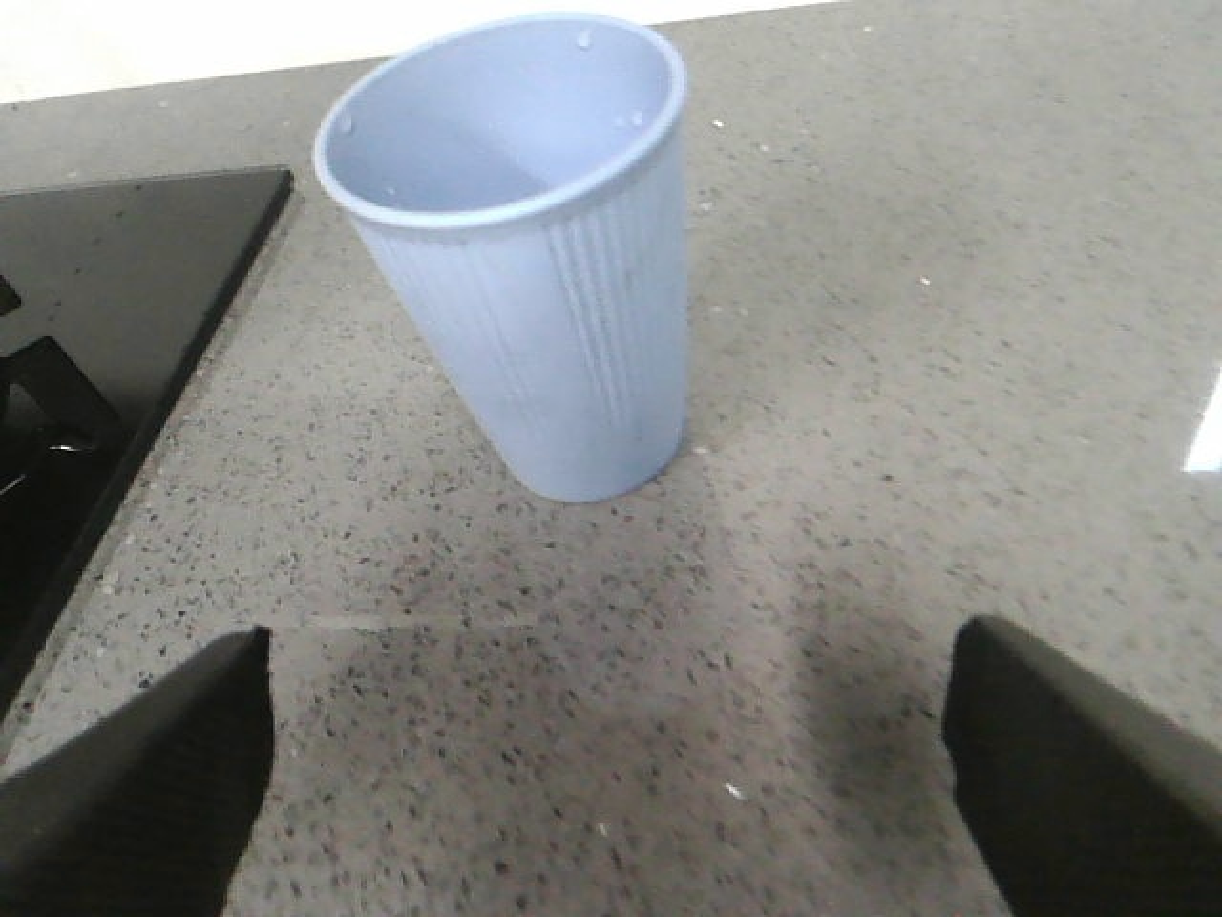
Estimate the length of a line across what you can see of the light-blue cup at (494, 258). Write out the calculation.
Actual size ≈ 6.9 cm
Edges: (377, 260), (685, 257)
Size in pixels = √((685 − 377)² + (260 − 257)²) = 308 px
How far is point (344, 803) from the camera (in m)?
0.219
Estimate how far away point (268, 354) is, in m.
0.334
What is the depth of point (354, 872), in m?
0.208
